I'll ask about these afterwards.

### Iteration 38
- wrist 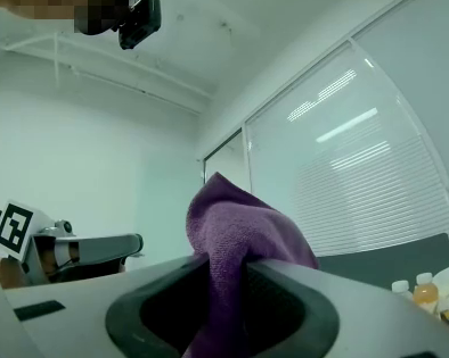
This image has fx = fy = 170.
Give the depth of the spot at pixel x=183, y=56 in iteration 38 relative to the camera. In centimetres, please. About 224 centimeters.
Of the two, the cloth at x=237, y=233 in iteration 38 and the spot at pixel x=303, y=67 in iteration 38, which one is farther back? Probably the spot at pixel x=303, y=67 in iteration 38.

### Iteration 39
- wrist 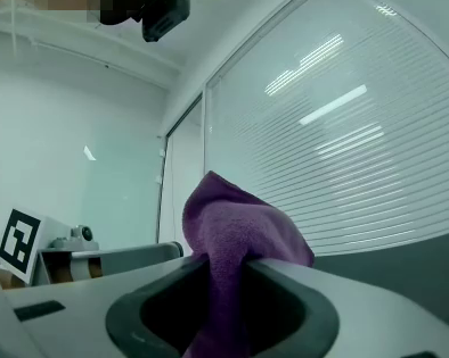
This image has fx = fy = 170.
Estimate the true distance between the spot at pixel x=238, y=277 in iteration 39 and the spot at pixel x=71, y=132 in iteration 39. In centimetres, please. Approximately 230 centimeters.
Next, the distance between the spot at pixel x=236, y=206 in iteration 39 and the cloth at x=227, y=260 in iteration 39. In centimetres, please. It comes to 4 centimeters.
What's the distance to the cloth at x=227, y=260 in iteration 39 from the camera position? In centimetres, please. Estimated at 10 centimeters.
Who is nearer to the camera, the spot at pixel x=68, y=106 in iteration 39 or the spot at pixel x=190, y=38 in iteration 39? The spot at pixel x=68, y=106 in iteration 39 sits closer.
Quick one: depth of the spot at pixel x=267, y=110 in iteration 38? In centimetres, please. 159 centimeters.
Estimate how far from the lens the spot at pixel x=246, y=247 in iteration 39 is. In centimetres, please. Approximately 10 centimeters.
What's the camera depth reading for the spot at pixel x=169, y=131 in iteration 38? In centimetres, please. Looks like 252 centimeters.
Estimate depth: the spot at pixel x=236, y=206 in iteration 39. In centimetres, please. 12 centimeters from the camera.
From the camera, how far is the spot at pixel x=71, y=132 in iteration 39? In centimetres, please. 151 centimeters or so.
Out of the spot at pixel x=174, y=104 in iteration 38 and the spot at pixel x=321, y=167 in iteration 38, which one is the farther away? The spot at pixel x=174, y=104 in iteration 38 is further.
